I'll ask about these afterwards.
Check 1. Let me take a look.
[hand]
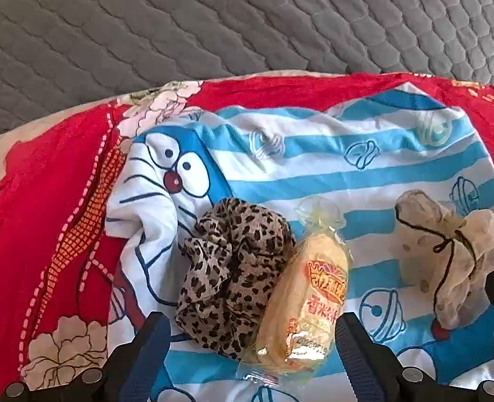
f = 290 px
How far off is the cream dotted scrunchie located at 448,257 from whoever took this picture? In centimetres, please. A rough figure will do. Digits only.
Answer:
14
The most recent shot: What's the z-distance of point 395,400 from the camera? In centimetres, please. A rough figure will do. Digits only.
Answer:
6
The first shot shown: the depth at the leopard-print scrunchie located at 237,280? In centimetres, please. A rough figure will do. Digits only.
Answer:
17
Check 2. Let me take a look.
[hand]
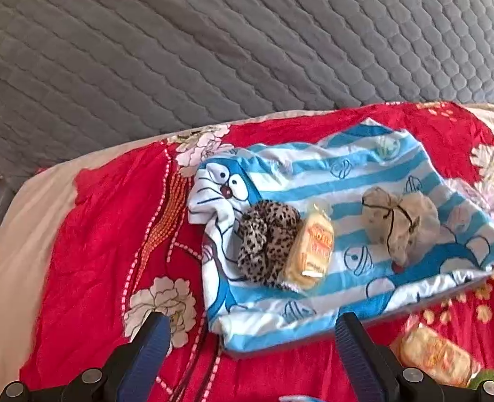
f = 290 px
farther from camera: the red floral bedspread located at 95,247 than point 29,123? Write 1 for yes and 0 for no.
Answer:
0
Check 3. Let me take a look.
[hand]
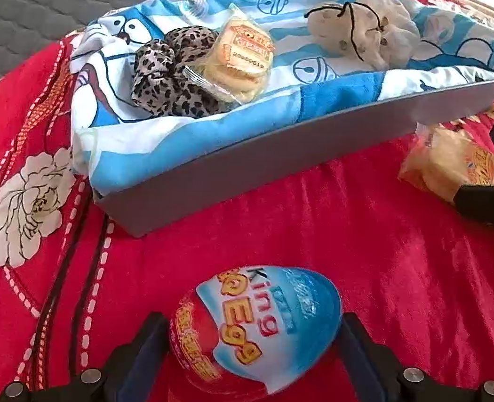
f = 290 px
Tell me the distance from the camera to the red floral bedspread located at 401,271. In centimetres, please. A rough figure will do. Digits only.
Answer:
12
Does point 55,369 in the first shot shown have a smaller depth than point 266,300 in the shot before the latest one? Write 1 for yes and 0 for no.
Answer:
1
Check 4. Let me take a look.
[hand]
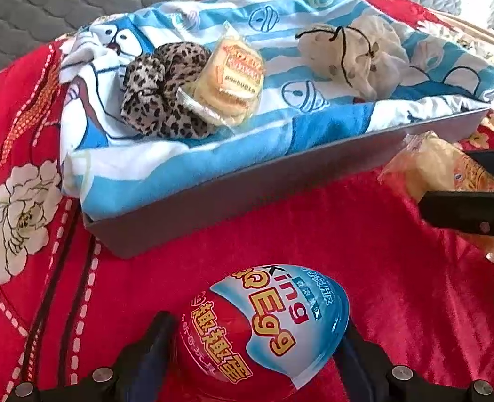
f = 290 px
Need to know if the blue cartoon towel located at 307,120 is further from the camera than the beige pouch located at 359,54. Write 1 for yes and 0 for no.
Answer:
0
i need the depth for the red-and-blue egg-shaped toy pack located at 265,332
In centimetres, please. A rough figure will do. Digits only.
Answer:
8
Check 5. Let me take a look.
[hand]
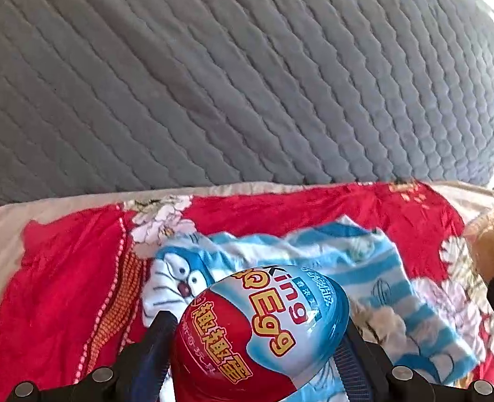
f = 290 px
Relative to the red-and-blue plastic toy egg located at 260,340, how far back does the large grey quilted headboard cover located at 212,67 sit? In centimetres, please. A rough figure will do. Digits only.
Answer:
37
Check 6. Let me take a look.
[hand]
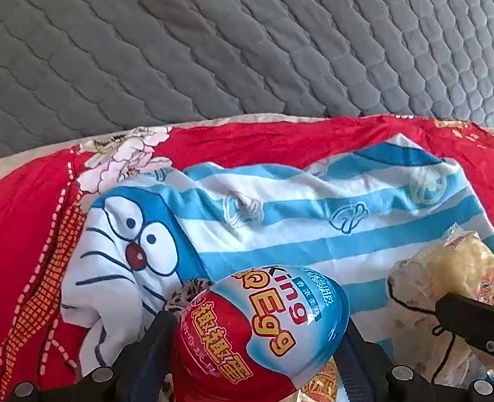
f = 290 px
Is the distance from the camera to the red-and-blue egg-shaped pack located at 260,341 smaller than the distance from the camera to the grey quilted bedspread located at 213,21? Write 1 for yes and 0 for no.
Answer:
1
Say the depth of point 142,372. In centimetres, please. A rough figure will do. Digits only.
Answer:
7
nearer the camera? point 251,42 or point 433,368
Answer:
point 433,368
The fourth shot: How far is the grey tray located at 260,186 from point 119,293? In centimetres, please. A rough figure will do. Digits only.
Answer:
9
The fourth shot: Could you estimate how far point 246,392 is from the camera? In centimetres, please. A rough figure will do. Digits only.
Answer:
8
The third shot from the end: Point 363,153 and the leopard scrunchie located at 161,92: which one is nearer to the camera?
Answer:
point 363,153
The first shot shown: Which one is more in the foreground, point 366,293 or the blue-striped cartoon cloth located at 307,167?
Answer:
point 366,293
